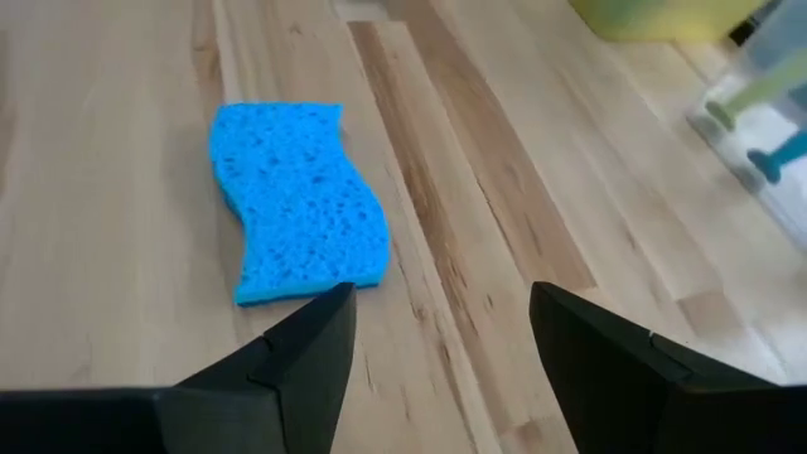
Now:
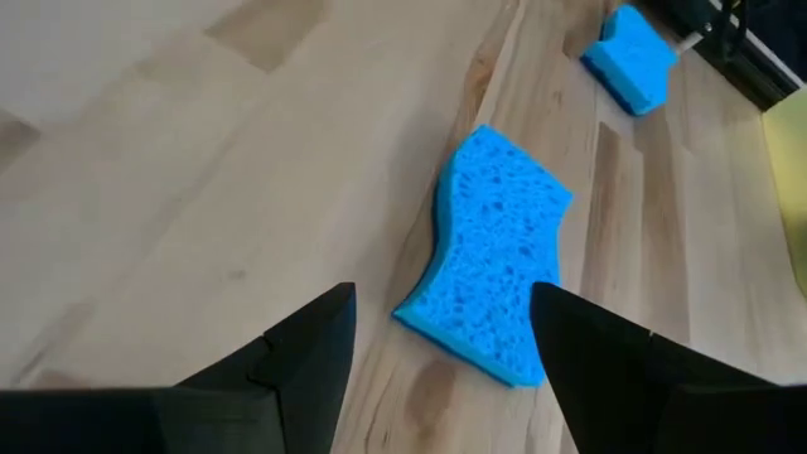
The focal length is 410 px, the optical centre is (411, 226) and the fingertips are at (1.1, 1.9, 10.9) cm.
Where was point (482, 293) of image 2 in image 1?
[295, 238]
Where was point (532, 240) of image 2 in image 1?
[319, 166]
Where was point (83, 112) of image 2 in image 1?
out of view
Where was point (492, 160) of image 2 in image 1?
[245, 129]
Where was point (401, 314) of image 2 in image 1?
[239, 300]
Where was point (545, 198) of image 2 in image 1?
[314, 125]
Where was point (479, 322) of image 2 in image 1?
[305, 260]
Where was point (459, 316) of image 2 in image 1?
[285, 268]
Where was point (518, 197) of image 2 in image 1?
[287, 141]
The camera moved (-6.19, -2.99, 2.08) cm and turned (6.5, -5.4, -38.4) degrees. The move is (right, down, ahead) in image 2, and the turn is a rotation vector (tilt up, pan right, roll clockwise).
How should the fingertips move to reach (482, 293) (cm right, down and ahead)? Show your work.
Match in image 1: (295, 238)
Lens distortion: small
With the camera's turn undone = (295, 238) rotated by (-6.5, 5.4, 38.4) degrees = (335, 220)
Shift in x = 335 - 482 = -147 px
Pixels from centre = 335 - 411 = -76 px
Depth = (focal length · move right - pixels from centre · move ahead) / shift = (410 · (-6.19) - (-76) · 2.08) / (-147) = (-2537.9 - (-158.08)) / (-147) = -2379.82 / (-147) = 16.2 cm
Right of the camera = (x - centre x) · depth / focal length = (482 - 411) · 16.2 / 410 = 2.8 cm
Down from the camera = (y - centre y) · depth / focal length = (293 - 226) · 16.2 / 410 = 2.6 cm
Offset = (right, down, depth) - fingertips = (2.8, 2.6, 16.2) - (1.1, 1.9, 10.9) = (1.7, 0.7, 5.3) cm
Would closing now pinch that exact spot? no
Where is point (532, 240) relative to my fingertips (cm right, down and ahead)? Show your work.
Match in image 1: (319, 166)
Lens distortion: small
With the camera's turn undone = (319, 166) rotated by (-6.5, 5.4, 38.4) degrees = (398, 180)
Shift in x = 398 - 532 = -134 px
Pixels from centre = 398 - 411 = -13 px
Depth = (focal length · move right - pixels from centre · move ahead) / shift = (410 · (-6.19) - (-13) · 2.08) / (-134) = (-2537.9 - (-27.04)) / (-134) = -2510.86 / (-134) = 18.7 cm
Right of the camera = (x - centre x) · depth / focal length = (532 - 411) · 18.7 / 410 = 5.5 cm
Down from the camera = (y - centre y) · depth / focal length = (240 - 226) · 18.7 / 410 = 0.6 cm
Offset = (right, down, depth) - fingertips = (5.5, 0.6, 18.7) - (1.1, 1.9, 10.9) = (4.4, -1.3, 7.8) cm
Would closing now pinch that exact spot? no
